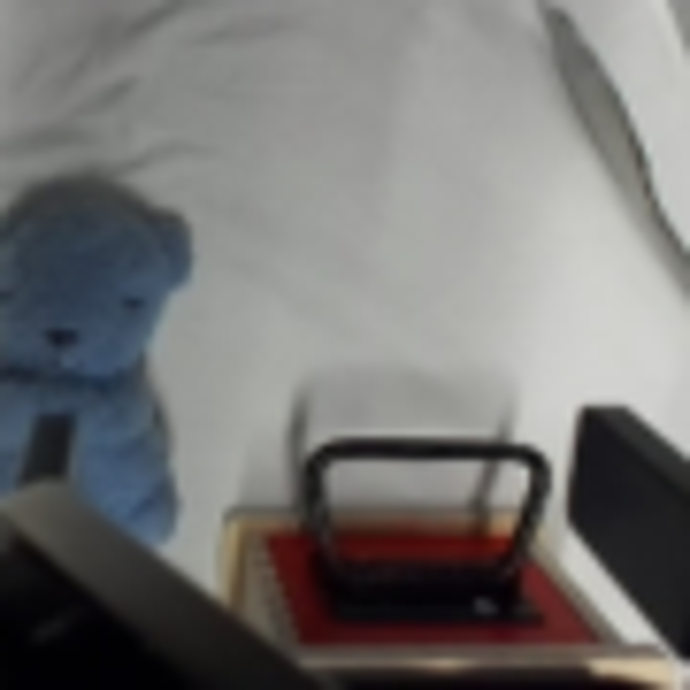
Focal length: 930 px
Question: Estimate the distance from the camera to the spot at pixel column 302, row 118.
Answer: 15.2 inches

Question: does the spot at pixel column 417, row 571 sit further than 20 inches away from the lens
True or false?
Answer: False

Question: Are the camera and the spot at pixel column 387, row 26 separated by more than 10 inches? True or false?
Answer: True

